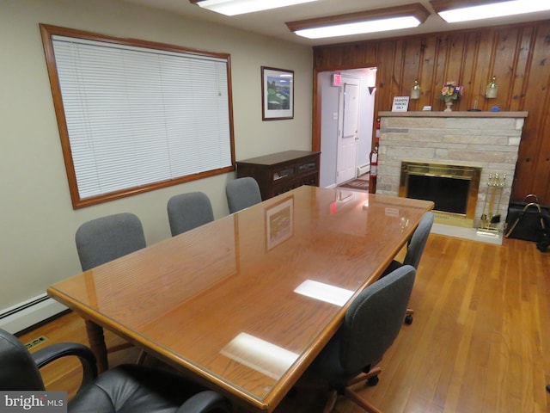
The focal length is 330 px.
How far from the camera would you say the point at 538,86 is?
3.78 metres

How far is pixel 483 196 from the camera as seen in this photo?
3.99 m

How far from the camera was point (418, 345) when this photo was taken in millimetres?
2131

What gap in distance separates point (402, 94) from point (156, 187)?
3550 mm

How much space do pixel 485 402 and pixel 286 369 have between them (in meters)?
1.40

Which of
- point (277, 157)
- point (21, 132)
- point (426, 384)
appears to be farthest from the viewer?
point (277, 157)

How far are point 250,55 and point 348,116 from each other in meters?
2.89

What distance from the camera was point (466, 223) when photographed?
4.11 m

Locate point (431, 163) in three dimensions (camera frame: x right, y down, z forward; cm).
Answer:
(203, -56, 425)

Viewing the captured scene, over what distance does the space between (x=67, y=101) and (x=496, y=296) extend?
12.0 ft

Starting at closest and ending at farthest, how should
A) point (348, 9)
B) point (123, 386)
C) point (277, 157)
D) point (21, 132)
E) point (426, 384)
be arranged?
point (123, 386), point (426, 384), point (21, 132), point (348, 9), point (277, 157)

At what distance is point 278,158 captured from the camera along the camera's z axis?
409 cm

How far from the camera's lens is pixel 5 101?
2.11m

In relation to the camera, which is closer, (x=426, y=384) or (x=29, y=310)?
(x=426, y=384)

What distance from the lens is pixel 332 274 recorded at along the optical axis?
1476mm

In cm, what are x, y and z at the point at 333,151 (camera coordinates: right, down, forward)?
(105, -101, 597)

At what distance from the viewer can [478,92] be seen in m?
4.10

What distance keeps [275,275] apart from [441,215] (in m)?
3.56

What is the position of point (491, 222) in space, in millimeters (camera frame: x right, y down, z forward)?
(2606, 192, 3963)

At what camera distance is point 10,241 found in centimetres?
222

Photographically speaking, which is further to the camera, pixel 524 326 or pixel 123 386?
pixel 524 326

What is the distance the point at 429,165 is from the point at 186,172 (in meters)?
3.06

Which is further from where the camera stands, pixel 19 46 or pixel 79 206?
pixel 79 206
